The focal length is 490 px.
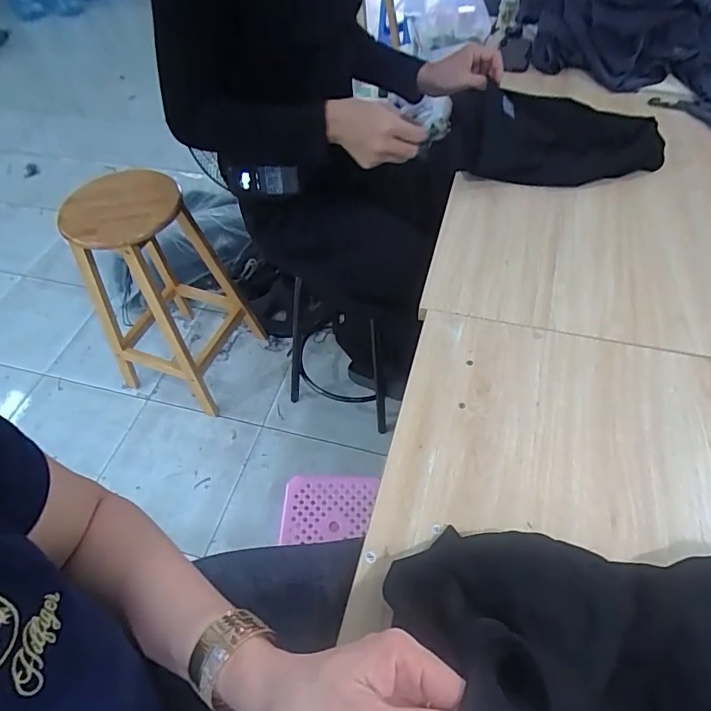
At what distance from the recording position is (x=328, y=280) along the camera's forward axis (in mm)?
988

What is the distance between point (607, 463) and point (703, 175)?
0.57m

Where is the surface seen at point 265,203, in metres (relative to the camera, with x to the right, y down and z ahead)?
(-0.164, -0.277, 0.897)

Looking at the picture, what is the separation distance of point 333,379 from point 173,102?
3.197 feet

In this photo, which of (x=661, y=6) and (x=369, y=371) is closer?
(x=661, y=6)

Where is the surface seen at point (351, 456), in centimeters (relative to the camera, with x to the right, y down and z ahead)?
(-1.2, 28.6, 140.0)

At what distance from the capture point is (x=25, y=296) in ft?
5.93

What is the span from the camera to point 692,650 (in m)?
0.38

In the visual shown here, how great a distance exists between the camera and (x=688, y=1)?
3.025 ft

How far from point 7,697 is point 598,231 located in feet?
2.66

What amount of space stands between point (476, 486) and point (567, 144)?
0.60 meters

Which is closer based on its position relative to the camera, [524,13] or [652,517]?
[652,517]

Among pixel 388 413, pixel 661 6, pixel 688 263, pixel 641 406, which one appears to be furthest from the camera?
pixel 388 413

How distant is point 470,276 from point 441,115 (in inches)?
26.61

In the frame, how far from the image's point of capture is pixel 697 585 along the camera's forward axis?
41.2 cm

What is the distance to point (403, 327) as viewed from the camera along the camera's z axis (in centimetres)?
106.4

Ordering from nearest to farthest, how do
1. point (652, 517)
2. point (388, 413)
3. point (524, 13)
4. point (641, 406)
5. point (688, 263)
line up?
point (652, 517) → point (641, 406) → point (688, 263) → point (524, 13) → point (388, 413)

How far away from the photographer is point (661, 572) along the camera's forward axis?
1.474 feet

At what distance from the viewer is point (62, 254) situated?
5.936 feet

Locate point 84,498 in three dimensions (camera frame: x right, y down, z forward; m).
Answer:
(-0.199, 0.105, 0.362)

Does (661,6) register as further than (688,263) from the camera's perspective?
Yes

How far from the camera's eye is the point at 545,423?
57.9 cm

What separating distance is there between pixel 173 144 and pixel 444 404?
201.1 cm
